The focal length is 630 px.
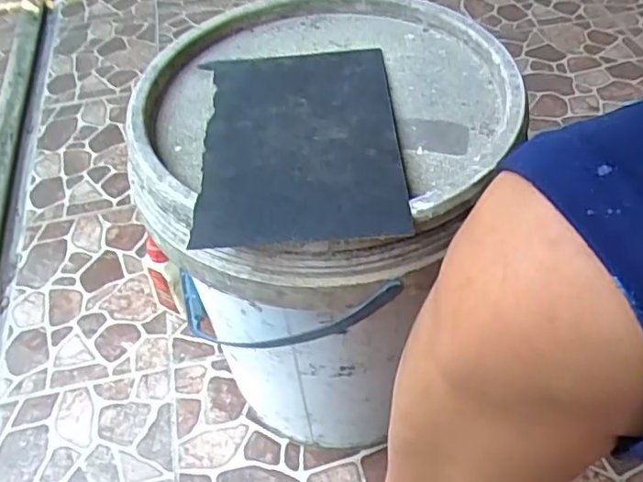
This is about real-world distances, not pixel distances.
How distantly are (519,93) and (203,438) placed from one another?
49.9 cm

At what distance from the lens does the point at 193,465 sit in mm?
688

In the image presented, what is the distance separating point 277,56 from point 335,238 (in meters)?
0.229

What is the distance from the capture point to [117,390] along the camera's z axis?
29.69 inches

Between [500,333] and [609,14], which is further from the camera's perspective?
[609,14]

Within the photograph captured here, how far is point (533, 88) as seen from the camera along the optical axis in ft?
3.573

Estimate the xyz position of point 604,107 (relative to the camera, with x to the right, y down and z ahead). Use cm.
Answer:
(48.0, -22.7, 106.6)

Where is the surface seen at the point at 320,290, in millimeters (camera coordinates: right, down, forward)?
(-1, 33, 413)

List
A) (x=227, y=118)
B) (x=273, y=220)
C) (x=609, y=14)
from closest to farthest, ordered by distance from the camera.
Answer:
1. (x=273, y=220)
2. (x=227, y=118)
3. (x=609, y=14)

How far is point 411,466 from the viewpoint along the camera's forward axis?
36.4 centimetres

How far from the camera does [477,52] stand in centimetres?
51.9

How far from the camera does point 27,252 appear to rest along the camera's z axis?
3.009ft

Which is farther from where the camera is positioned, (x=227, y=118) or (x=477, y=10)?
(x=477, y=10)

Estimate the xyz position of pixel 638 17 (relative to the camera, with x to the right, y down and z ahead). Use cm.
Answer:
(62.0, -43.6, 122.5)

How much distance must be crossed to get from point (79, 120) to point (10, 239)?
0.896 feet

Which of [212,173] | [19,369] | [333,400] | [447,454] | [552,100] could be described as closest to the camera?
[447,454]

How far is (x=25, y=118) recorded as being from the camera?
1145 millimetres

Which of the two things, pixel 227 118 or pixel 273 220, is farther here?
pixel 227 118

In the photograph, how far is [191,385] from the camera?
753mm

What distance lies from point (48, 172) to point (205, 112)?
0.645m

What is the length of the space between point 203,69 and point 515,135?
27.1 cm

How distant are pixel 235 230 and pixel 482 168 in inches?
6.48

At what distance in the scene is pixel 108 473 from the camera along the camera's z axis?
0.687 m
